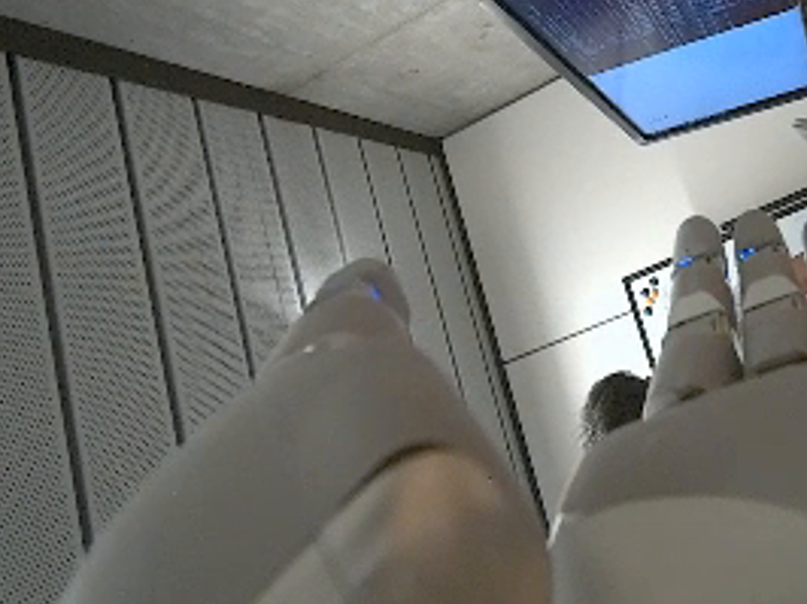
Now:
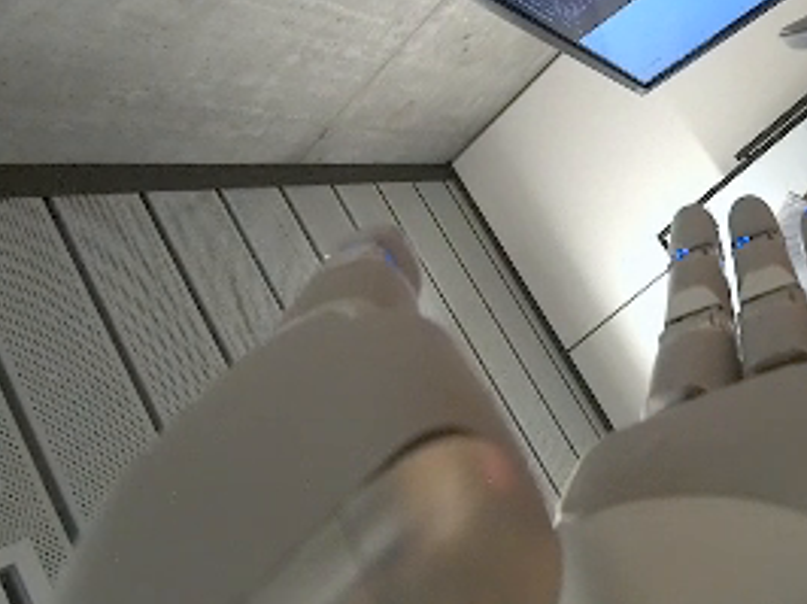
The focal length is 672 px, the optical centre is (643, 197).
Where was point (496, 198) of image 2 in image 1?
[476, 190]
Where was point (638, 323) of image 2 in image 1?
[586, 352]
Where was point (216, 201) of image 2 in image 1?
[188, 109]
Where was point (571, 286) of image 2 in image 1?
[526, 301]
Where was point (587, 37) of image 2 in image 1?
[599, 76]
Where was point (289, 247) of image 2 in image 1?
[249, 174]
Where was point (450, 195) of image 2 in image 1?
[431, 172]
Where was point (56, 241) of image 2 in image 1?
[6, 100]
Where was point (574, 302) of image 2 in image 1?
[525, 317]
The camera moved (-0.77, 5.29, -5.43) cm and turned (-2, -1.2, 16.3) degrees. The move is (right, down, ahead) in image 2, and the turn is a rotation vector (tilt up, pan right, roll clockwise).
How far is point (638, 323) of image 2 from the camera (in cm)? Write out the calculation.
Match in image 1: (586, 352)
Lens distortion: small, but non-square pixels can throw off triangulation
Estimated depth ≈ 254.9 cm
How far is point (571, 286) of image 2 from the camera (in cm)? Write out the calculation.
Match in image 1: (526, 301)
Lens distortion: small, but non-square pixels can throw off triangulation
Estimated depth ≈ 265.5 cm
